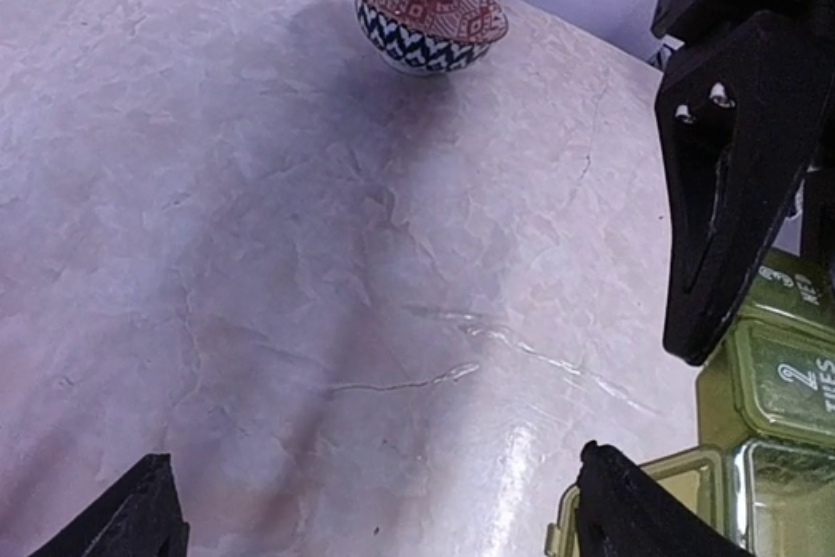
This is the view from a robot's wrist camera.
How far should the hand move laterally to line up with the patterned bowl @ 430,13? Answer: Right by 4.8 cm.
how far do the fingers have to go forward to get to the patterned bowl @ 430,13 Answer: 40.3 cm.
